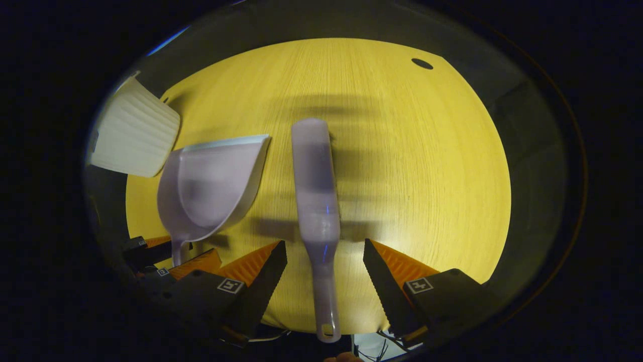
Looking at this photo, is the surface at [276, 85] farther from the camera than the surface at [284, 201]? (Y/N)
Y
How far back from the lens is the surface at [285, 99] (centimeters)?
The surface at [285, 99] lies at roughly 21.4 centimetres from the camera.
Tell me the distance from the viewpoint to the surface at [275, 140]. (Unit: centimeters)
The distance between the lens and the surface at [275, 140] is 20.0 centimetres.
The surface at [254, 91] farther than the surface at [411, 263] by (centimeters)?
The depth gap between the surface at [411, 263] and the farther surface at [254, 91] is 13.6 centimetres.
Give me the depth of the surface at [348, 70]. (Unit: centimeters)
The distance from the camera to the surface at [348, 70] is 21.8 centimetres.
